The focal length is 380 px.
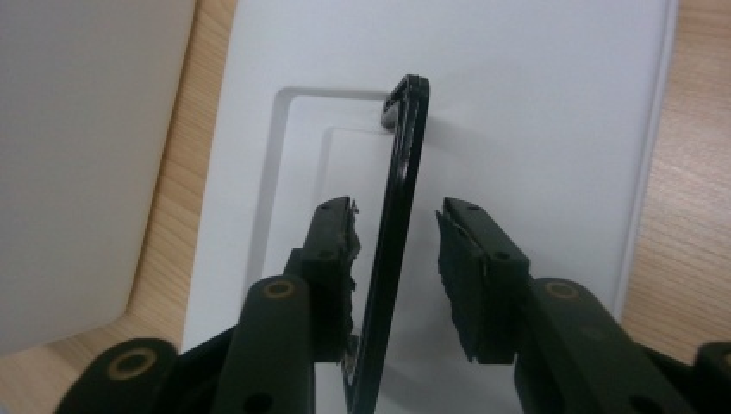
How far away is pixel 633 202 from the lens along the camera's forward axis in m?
0.118

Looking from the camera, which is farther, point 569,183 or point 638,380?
point 569,183

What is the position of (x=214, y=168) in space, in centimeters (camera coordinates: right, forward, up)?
(-7.3, 18.1, 1.9)

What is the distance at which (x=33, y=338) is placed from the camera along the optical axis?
18.6cm

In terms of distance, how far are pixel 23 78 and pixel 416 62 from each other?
15.7 centimetres

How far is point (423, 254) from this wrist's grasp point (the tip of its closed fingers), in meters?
0.033

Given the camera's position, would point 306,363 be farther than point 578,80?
No

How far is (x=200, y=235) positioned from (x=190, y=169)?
0.055m

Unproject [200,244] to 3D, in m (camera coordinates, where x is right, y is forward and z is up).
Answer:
(-0.080, 0.183, -0.018)

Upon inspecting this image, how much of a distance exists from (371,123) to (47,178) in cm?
14.9

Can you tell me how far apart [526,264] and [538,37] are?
0.092 metres

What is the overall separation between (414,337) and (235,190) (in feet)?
0.338

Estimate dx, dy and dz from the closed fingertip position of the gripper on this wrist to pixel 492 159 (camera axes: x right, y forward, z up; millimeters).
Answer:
(36, 19, 23)

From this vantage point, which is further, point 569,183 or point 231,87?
point 231,87

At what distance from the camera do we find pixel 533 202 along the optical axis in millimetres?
127

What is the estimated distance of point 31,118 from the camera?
156 mm

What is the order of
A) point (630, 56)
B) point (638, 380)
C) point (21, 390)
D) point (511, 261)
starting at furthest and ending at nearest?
point (21, 390)
point (630, 56)
point (511, 261)
point (638, 380)

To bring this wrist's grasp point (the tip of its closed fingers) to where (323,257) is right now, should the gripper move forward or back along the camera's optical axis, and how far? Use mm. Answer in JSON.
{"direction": "back", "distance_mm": 35}

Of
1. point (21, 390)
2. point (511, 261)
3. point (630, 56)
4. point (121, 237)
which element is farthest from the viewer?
point (21, 390)

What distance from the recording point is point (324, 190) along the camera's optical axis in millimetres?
161

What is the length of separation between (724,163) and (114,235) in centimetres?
27.7

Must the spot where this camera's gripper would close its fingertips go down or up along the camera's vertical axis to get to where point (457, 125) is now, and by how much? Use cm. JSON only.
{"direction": "up", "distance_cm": 3.6}

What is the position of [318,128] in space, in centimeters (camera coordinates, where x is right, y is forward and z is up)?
(-2.0, 16.3, 3.4)

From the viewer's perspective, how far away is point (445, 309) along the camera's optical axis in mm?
137

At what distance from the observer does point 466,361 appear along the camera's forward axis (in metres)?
0.134

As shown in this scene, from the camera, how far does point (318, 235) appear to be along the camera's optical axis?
3.41 inches

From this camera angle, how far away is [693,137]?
0.132 meters
